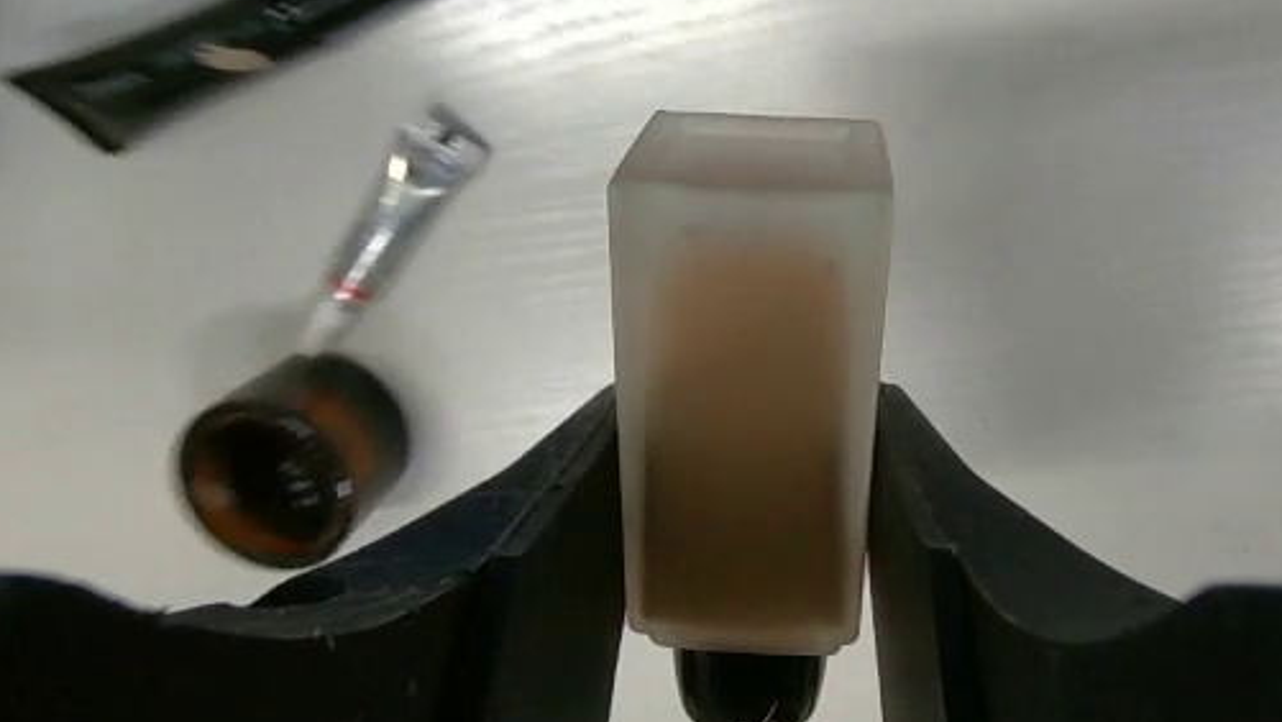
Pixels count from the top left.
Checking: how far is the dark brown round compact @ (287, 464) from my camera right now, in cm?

~24.5cm.

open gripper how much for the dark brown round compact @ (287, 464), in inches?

~2.1in.

